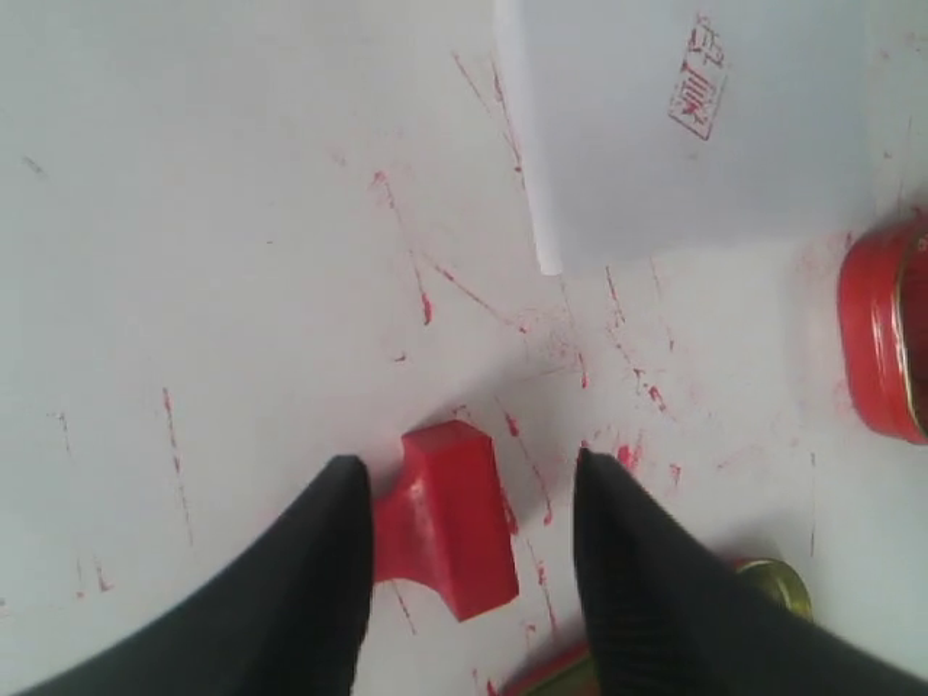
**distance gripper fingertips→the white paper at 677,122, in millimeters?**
152 mm away.

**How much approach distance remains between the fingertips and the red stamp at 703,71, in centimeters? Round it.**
14 cm or so.

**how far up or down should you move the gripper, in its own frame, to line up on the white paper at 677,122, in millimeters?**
Go 50 mm up.

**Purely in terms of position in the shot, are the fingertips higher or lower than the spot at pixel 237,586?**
The fingertips are higher in the shot.

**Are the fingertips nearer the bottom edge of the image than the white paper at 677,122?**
Yes.

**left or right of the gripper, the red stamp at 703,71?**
Pretty sure it's right.

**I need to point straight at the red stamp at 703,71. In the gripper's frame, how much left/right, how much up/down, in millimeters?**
The gripper should go 74 mm right and 64 mm up.

